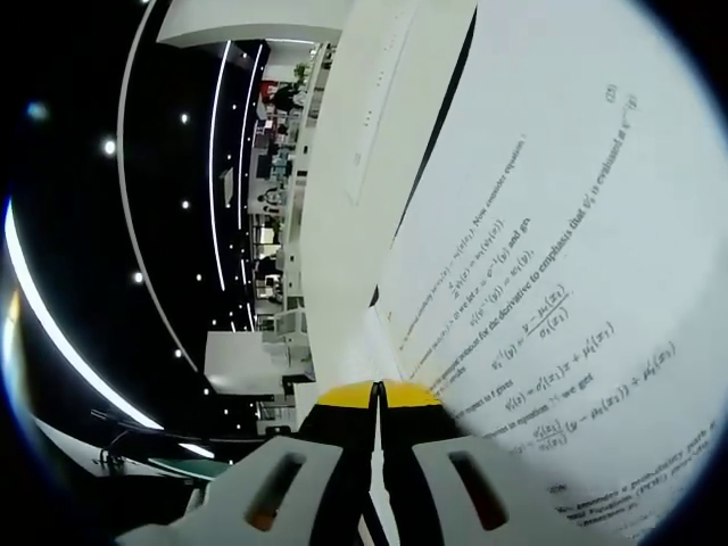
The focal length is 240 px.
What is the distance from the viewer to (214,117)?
121.22 inches

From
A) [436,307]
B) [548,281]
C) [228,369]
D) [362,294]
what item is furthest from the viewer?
[228,369]

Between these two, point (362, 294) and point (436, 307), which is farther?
point (362, 294)

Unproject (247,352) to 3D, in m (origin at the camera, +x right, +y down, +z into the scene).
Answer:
(-2.302, 1.350, 3.822)

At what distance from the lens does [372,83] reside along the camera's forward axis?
0.203 m

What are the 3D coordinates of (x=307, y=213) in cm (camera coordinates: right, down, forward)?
(-21.1, -21.0, 73.5)

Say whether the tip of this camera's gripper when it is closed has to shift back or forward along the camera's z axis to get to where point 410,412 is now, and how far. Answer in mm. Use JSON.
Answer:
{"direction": "back", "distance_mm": 41}

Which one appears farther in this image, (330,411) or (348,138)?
(348,138)

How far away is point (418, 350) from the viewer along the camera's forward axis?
0.117m

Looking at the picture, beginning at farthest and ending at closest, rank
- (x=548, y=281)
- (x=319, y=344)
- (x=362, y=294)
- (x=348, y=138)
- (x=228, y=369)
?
(x=228, y=369)
(x=319, y=344)
(x=348, y=138)
(x=362, y=294)
(x=548, y=281)

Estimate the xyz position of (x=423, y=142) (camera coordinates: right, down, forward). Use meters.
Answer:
(0.030, -0.081, 0.125)

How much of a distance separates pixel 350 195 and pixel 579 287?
0.841ft

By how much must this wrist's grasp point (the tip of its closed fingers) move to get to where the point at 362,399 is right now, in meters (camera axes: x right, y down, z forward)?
(-0.008, -0.013, -0.037)

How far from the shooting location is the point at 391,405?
0.290 feet

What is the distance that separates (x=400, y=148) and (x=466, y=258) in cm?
10.8

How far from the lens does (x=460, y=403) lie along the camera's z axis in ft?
0.276

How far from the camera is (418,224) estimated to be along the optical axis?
0.121m

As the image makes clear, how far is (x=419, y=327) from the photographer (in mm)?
117

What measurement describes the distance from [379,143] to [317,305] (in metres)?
0.382

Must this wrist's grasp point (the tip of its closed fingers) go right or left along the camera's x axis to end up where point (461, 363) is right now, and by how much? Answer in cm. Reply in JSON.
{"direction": "right", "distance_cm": 3.1}

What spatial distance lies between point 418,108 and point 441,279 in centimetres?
11.5

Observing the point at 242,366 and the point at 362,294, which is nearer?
the point at 362,294

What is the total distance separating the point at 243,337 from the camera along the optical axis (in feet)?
13.109

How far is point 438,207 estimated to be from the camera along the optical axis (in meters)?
0.104

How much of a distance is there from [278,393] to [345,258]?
4775 millimetres

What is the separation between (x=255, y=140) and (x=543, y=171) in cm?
517.9

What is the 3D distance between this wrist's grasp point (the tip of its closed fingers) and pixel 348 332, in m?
0.154
